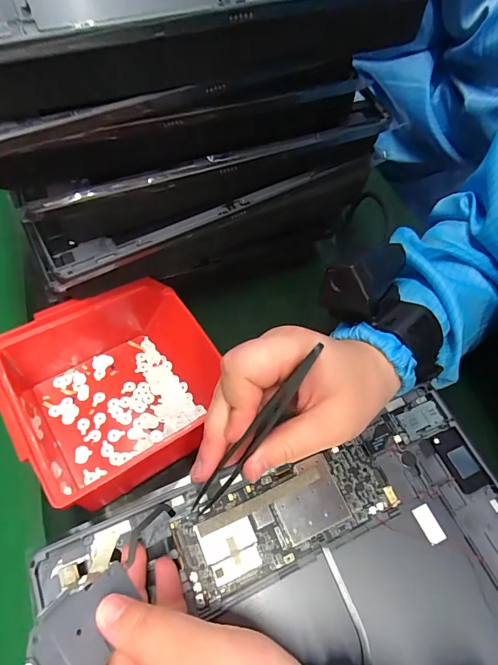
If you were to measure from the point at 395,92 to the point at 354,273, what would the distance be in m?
0.314

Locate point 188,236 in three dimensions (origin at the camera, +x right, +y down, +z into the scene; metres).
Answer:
(-0.042, -0.064, 0.265)

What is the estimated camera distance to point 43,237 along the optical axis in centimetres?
24.6

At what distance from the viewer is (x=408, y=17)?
22.6 centimetres

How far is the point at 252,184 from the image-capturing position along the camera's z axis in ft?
0.920

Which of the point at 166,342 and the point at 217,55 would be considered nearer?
the point at 217,55

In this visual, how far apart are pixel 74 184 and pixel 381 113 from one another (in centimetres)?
21.8

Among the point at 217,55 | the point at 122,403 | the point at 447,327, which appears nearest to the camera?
the point at 217,55

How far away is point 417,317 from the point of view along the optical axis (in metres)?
0.247

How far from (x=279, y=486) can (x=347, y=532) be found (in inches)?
1.76

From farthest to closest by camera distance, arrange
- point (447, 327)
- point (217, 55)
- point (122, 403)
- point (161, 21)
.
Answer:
1. point (122, 403)
2. point (447, 327)
3. point (217, 55)
4. point (161, 21)

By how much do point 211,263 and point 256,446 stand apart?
195 millimetres

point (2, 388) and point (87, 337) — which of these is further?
point (87, 337)

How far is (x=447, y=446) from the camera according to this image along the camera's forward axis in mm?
239

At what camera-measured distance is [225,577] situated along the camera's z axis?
0.190m

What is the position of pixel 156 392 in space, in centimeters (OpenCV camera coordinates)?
(-7.4, 4.9, 29.8)

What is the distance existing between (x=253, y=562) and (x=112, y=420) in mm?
145

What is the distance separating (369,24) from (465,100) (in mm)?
247

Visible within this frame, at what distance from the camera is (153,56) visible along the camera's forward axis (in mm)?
180

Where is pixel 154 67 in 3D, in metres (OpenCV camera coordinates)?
(-0.044, -0.120, 0.184)

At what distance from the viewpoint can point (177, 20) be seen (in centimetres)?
17.1

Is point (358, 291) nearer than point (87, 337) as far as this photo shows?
Yes

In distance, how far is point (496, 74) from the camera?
375 millimetres
